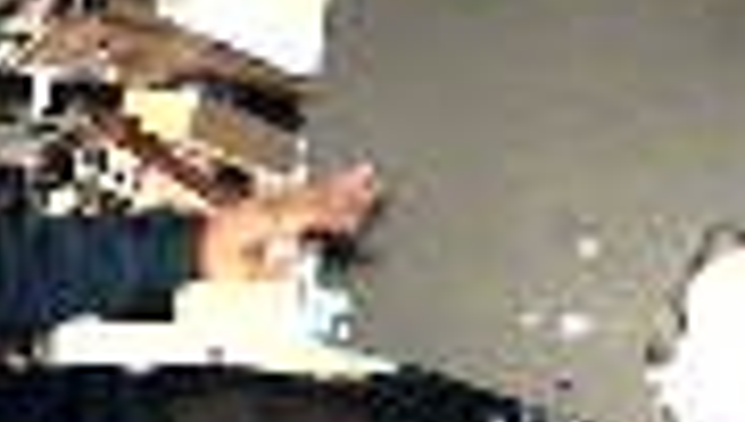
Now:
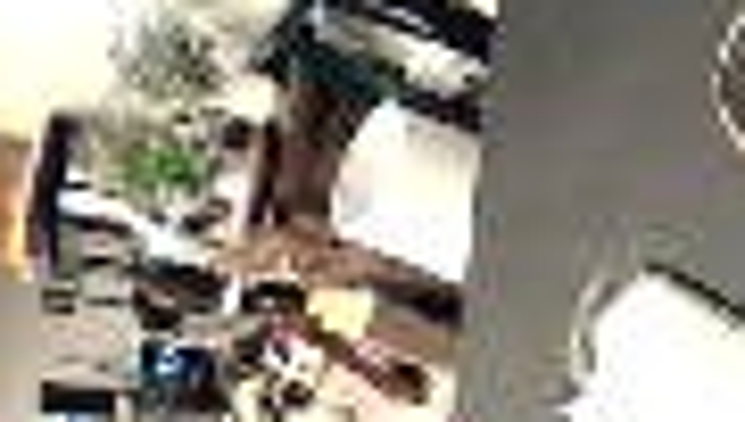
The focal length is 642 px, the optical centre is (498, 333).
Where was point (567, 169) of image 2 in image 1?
out of view
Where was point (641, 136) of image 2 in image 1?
out of view
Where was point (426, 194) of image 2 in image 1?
out of view
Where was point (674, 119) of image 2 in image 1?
out of view
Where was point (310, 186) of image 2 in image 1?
out of view
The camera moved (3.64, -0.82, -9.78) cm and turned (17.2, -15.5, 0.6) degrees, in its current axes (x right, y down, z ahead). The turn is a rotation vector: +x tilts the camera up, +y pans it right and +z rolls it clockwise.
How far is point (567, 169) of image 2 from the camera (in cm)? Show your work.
Same point in image 1: out of view, so can't triangulate
Estimated depth ≈ 66.8 cm
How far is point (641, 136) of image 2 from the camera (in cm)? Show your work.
Same point in image 1: out of view, so can't triangulate
Estimated depth ≈ 58.7 cm
